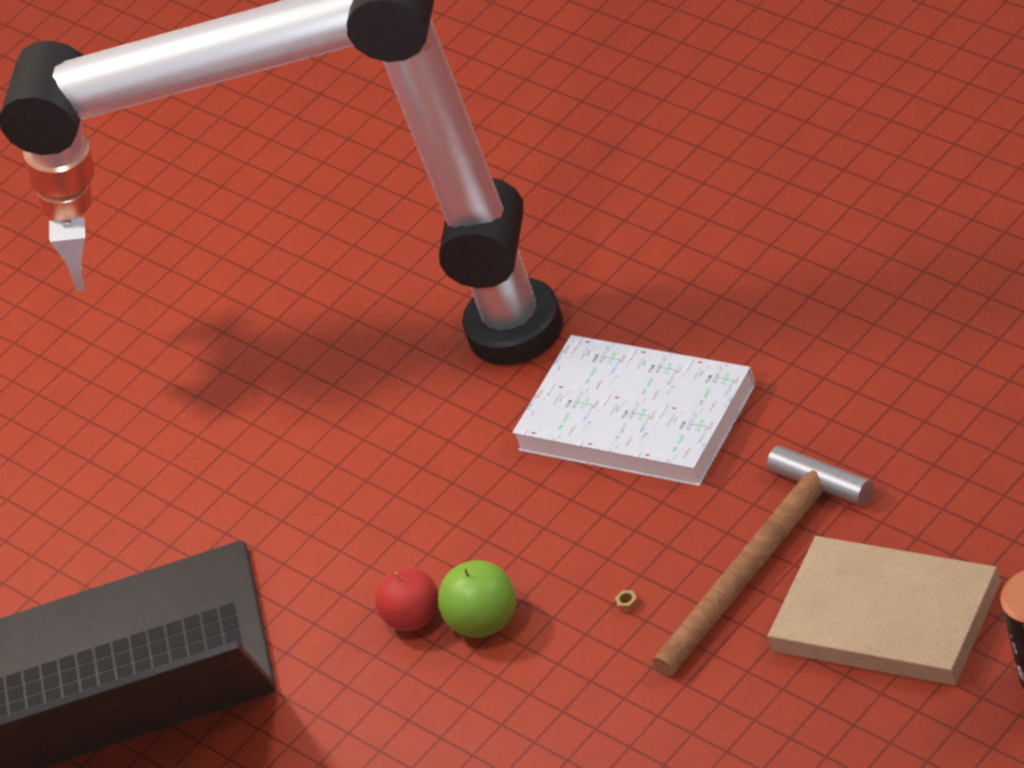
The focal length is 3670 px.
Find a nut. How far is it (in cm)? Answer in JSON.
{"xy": [625, 597], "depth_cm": 359.7}
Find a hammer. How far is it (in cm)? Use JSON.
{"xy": [762, 545], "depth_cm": 357.4}
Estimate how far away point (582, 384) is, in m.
3.784
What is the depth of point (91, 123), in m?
4.329
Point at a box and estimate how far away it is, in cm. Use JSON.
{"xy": [884, 610], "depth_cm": 347.7}
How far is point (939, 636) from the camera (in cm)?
343.9
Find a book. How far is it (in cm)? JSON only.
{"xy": [635, 409], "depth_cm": 374.0}
